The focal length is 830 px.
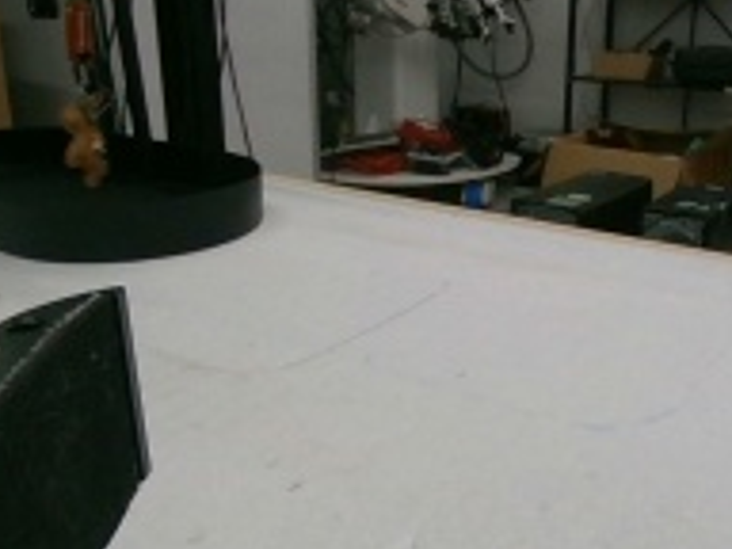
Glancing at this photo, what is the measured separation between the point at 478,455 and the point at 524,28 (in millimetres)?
3336

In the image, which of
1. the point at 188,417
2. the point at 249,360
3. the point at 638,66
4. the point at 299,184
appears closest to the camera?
the point at 188,417

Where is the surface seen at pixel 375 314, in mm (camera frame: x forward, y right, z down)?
(361, 5, 17)

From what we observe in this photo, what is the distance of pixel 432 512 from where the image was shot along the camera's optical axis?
22.3cm

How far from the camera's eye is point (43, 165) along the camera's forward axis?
66.8 centimetres

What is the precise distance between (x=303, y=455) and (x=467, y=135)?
10.341 ft

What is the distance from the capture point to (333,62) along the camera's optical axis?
122.57 inches

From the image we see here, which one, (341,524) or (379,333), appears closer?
(341,524)

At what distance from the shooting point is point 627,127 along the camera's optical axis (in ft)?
9.888

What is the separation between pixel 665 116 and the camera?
307.7cm

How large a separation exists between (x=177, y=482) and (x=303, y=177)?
251.5 cm

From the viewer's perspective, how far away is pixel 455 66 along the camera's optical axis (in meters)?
3.576

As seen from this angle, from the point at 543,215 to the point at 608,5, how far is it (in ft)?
6.045

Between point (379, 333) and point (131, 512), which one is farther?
point (379, 333)

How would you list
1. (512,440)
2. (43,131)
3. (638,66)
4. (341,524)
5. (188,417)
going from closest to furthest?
(341,524) < (512,440) < (188,417) < (43,131) < (638,66)

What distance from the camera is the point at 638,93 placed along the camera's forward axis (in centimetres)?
311.7

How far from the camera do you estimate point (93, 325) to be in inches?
3.59

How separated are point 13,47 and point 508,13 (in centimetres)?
181.6

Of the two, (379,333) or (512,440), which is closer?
(512,440)

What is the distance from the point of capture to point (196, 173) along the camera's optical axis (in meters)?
0.578

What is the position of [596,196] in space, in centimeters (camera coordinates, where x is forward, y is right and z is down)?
(176.5, 50.3, -17.0)

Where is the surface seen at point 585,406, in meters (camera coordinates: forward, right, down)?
(0.275, 0.075, 0.045)

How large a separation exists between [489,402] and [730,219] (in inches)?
67.02
